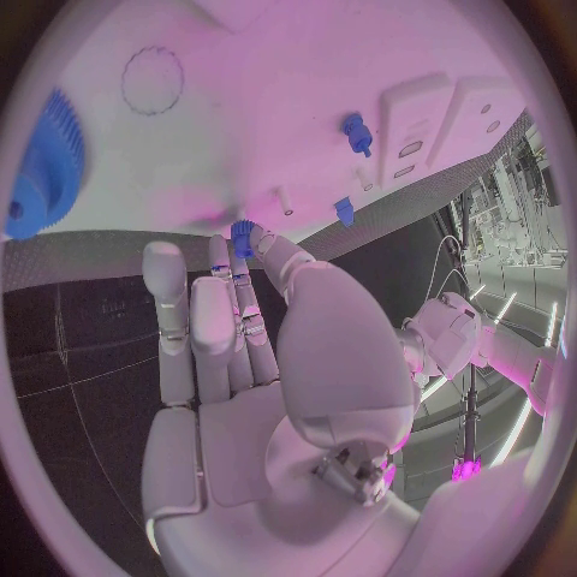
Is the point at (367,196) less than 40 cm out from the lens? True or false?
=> true
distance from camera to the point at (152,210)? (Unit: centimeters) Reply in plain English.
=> It's about 8.1 cm away.
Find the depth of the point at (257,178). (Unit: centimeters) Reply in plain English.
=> Maybe 10.1 cm.
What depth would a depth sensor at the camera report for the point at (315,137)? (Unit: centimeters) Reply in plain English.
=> Depth: 8.1 cm.
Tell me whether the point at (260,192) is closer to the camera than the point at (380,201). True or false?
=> true
